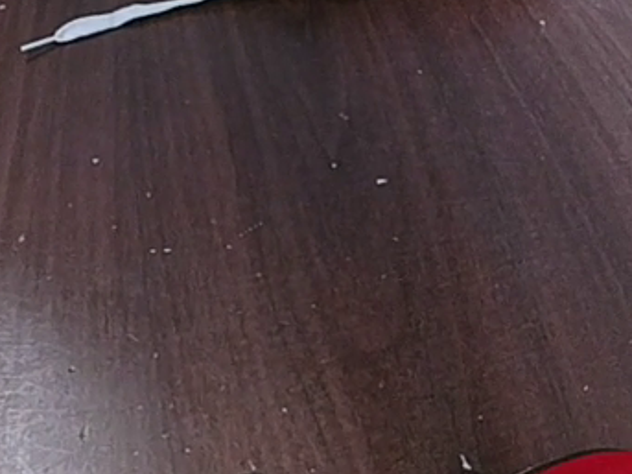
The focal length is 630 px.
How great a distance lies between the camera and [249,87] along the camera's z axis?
0.29m

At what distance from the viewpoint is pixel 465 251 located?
248 mm

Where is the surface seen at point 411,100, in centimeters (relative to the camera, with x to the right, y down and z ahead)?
(4.6, -6.5, 29.0)

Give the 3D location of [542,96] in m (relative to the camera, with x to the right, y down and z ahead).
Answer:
(0.114, -0.069, 0.295)

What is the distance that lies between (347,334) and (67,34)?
0.22 metres

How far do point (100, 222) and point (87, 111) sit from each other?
6.4cm

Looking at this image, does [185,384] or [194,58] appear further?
[194,58]

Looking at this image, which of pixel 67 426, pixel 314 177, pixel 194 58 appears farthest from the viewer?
pixel 194 58

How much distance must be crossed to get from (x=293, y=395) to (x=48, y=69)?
20.6 centimetres

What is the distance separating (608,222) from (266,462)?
0.18m

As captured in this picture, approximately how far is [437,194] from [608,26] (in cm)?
17.3

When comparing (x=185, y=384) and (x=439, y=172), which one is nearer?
(x=185, y=384)

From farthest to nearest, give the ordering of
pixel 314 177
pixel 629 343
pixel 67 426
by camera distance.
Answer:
pixel 314 177
pixel 629 343
pixel 67 426

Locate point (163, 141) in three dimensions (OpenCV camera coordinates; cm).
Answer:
(-6.9, -4.2, 27.3)

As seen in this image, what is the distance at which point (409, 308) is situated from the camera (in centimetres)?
23.5

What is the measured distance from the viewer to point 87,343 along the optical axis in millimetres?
223

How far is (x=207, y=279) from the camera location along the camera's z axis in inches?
9.39

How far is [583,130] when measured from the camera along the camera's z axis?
0.933 ft

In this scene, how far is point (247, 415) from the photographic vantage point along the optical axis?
0.21 meters

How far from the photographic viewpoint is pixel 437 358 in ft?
0.74

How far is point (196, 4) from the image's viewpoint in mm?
322

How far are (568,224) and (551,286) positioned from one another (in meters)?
0.03

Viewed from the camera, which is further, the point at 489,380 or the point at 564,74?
the point at 564,74
